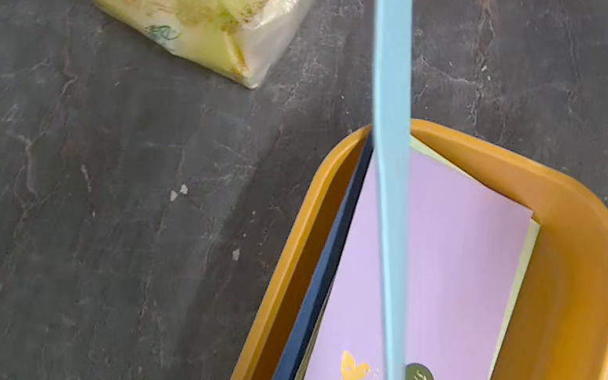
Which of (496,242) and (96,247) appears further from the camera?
(96,247)

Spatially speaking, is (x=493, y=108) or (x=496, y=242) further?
(x=493, y=108)

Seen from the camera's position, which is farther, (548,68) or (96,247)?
(96,247)

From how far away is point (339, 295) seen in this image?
23.7 centimetres

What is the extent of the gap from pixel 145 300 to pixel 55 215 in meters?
0.077

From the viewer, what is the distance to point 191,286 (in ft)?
1.092

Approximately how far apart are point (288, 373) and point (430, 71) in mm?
202

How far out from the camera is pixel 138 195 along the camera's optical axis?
0.352 meters

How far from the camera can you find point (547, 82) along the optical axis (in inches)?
12.71

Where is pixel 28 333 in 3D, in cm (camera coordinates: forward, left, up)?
(34.3, 15.7, -8.0)

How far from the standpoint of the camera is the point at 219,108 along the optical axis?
35.6 centimetres

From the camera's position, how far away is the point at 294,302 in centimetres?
25.2

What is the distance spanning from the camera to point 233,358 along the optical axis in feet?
1.044

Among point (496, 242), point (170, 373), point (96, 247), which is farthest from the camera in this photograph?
point (96, 247)

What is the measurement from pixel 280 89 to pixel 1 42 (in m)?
0.188

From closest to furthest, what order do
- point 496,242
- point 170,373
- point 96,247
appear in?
point 496,242 → point 170,373 → point 96,247

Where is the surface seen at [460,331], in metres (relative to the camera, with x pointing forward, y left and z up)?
(0.264, -0.082, -0.069)

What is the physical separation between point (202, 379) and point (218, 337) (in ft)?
0.078

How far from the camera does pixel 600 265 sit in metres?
0.235

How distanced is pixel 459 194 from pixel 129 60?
0.235m

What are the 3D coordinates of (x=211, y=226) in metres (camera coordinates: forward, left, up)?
(0.339, 0.053, -0.021)

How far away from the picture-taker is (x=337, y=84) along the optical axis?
34.5 centimetres

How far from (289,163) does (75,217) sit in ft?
0.442
